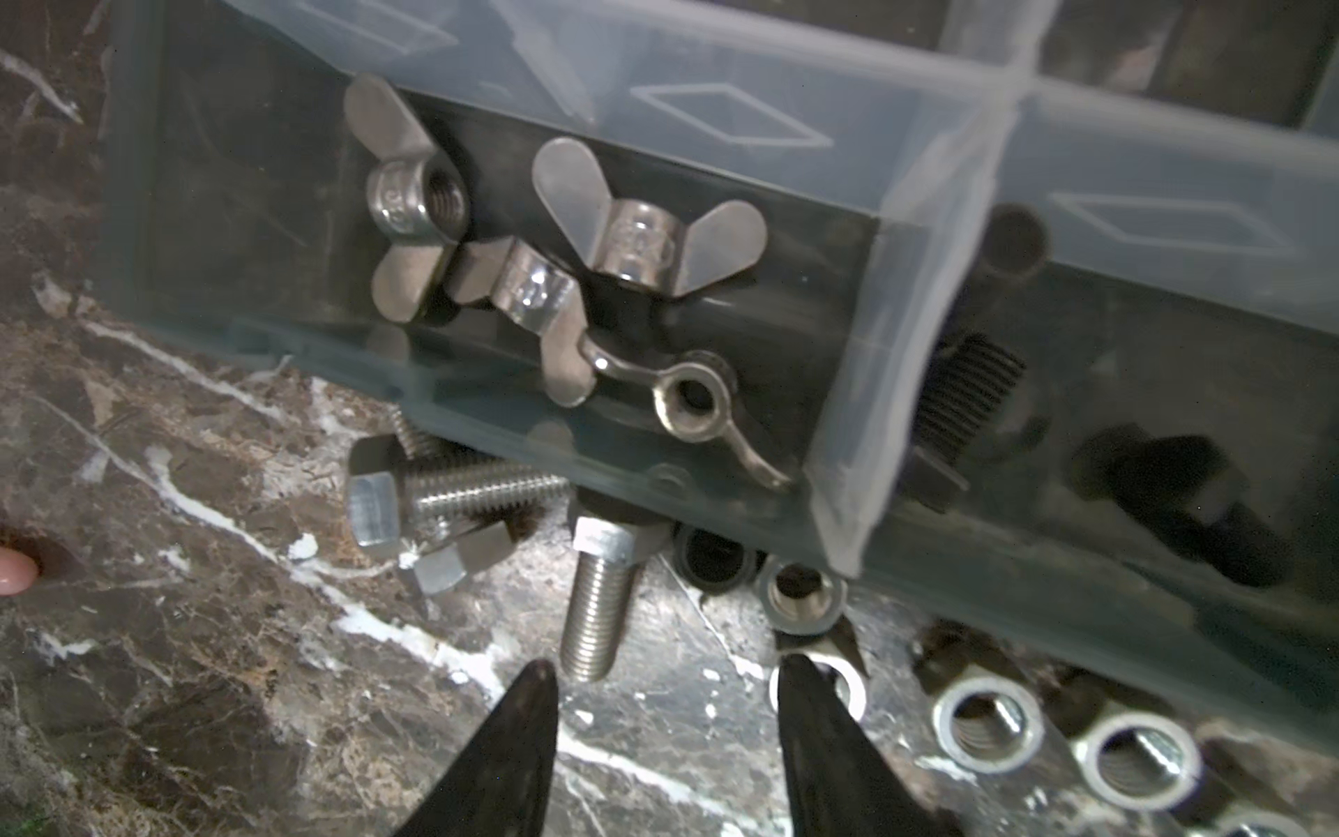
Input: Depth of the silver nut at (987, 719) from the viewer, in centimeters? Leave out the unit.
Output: 11.8
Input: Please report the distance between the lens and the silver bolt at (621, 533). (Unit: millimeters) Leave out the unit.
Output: 109
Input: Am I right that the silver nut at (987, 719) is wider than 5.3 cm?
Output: No
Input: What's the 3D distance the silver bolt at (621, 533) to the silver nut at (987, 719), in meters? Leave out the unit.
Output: 0.102
